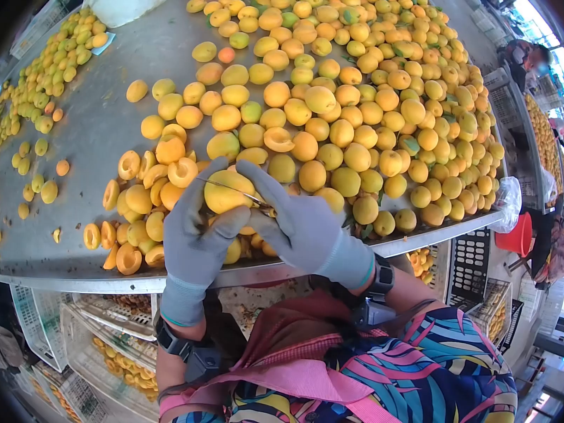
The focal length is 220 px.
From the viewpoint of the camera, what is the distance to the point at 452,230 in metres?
0.350

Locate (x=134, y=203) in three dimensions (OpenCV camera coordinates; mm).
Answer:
(-233, -15, 285)

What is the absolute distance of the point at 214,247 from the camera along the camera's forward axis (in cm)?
19.7

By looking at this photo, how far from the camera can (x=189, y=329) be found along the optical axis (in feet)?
0.680

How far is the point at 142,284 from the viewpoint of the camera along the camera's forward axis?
272mm

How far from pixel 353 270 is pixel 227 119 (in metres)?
0.277

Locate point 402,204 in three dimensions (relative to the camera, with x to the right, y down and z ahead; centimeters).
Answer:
(24.2, -1.5, 38.9)

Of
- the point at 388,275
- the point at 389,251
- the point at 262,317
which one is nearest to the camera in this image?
the point at 388,275

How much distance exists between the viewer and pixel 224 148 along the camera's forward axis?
0.308 m

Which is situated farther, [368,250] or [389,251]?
[389,251]

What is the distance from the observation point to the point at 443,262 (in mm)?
575

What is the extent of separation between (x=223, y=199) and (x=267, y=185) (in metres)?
0.044

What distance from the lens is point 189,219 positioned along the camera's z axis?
190 millimetres

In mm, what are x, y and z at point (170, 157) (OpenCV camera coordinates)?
(-167, -81, 287)

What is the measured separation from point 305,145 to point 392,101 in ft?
0.653

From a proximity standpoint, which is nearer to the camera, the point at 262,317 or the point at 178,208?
the point at 178,208

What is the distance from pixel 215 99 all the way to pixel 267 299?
0.657 meters

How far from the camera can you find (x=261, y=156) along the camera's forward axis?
31.3cm

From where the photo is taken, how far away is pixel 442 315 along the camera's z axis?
0.669ft

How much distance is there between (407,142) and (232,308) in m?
0.738

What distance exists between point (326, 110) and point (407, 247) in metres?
0.269

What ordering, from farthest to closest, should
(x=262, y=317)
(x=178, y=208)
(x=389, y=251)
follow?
(x=262, y=317)
(x=389, y=251)
(x=178, y=208)
